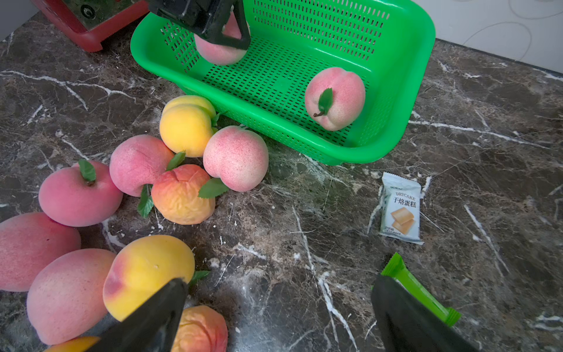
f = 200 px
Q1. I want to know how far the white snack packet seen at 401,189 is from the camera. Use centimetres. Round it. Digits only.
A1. 27

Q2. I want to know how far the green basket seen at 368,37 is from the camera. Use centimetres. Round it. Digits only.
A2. 33

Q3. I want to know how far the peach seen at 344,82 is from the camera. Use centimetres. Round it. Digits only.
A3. 25

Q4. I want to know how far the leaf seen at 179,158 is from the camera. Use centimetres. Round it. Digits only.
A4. 25

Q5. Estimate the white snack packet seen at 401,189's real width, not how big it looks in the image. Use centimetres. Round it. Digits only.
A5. 5

